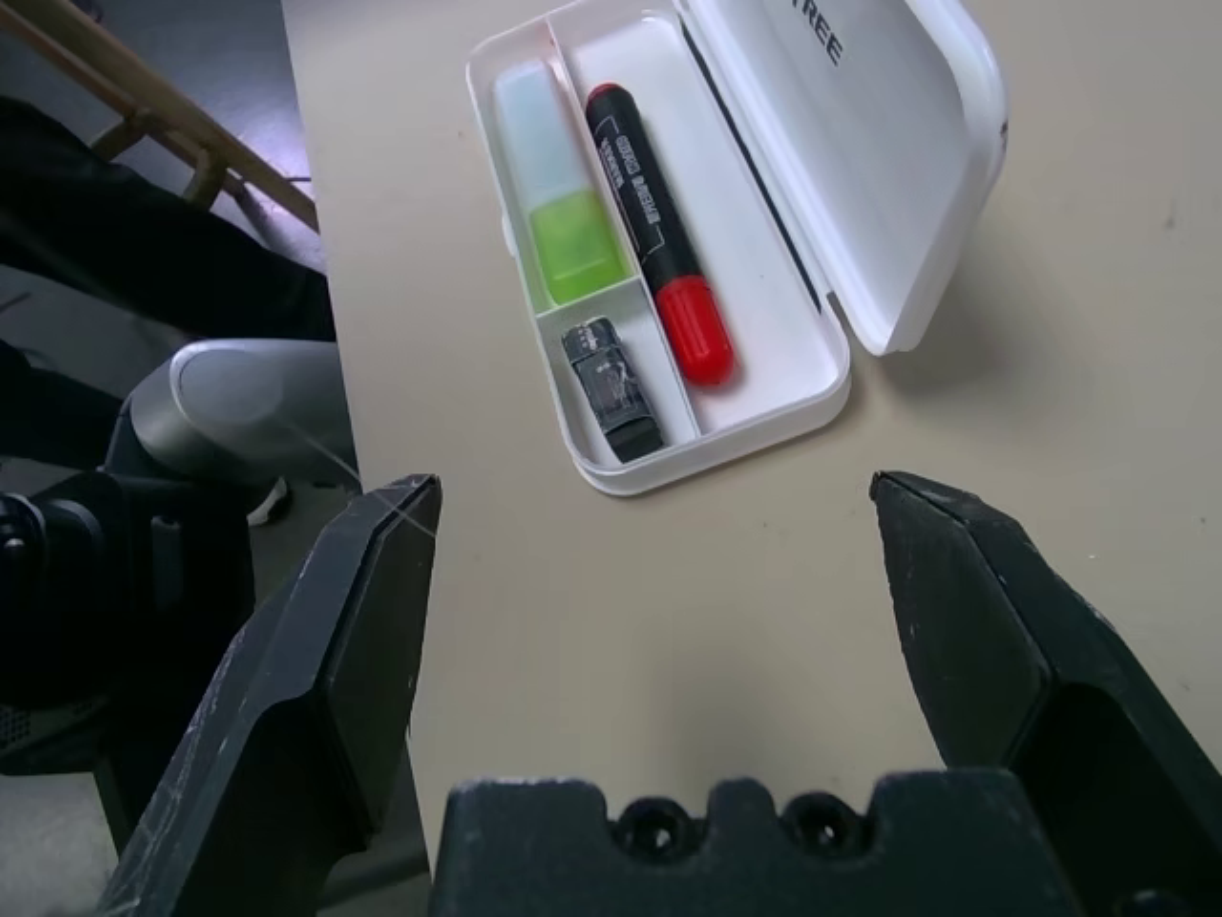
The breadth of the marker located at column 676, row 281 is about 1.6 centimeters.
The photo places the marker located at column 676, row 281 at a depth of 23.2 centimeters.
The straight-line distance between the marker located at column 676, row 281 and the highlighter located at column 579, row 253 is 3.7 centimeters.
